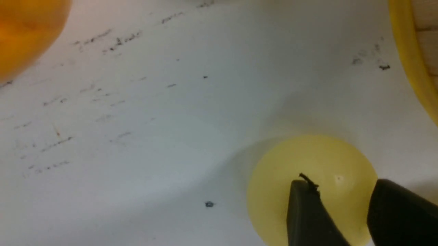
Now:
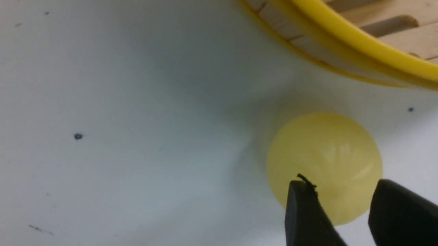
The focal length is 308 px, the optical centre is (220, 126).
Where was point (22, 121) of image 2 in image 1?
[157, 182]
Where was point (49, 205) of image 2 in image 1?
out of view
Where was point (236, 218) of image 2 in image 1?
out of view
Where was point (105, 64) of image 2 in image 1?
[256, 136]
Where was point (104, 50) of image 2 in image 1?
[258, 122]
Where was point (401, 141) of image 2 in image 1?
out of view
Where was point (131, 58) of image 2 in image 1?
[285, 134]
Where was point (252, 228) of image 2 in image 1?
out of view
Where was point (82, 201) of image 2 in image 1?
out of view
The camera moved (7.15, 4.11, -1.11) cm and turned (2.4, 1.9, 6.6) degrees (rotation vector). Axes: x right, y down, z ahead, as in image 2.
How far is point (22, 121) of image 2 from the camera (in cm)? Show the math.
Same point in image 1: (157, 182)
Lens distortion: small
With the camera's turn undone = (157, 182) rotated by (-2.4, -1.9, -6.6) degrees = (153, 203)
Disparity in x = 153 - 22 = 131 px
Pixels from centre = 153 - 220 = -67 px
Depth = (focal length · move right - pixels from centre · move ahead) / disparity = (308 · 7.15 - (-67) · (-1.11)) / 131 = (2202.2 - 74.37) / 131 = 2127.83 / 131 = 16.2 cm
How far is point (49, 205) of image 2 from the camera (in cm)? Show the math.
Same point in image 1: out of view, so can't triangulate
Depth by eye ≈ 17.3 cm
